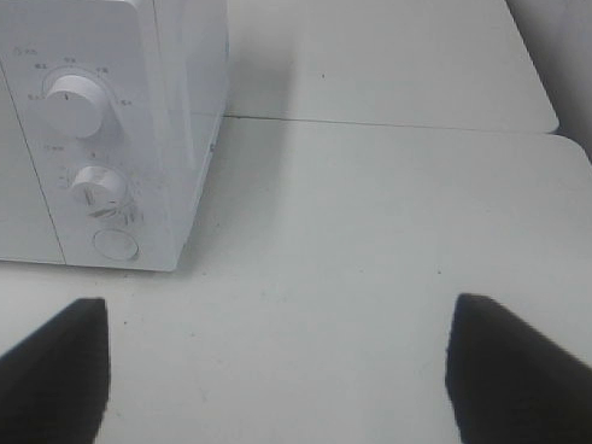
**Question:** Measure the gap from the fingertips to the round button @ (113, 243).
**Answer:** 15.0 inches

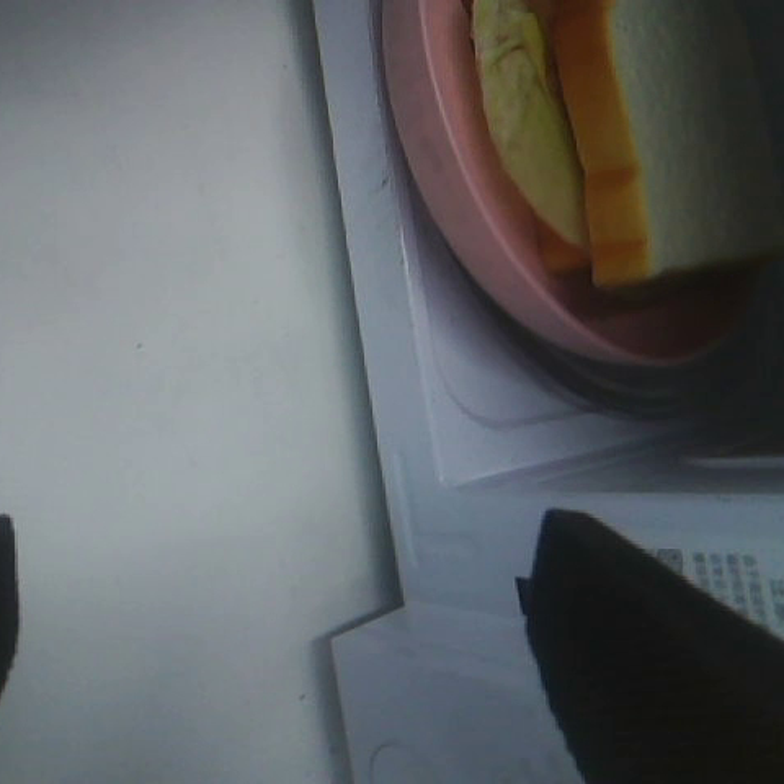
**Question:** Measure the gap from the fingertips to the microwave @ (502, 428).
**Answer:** 7.4 inches

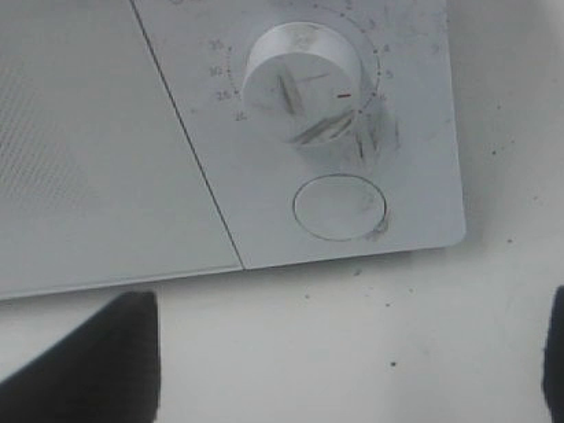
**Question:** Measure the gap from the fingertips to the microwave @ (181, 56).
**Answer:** 5.1 inches

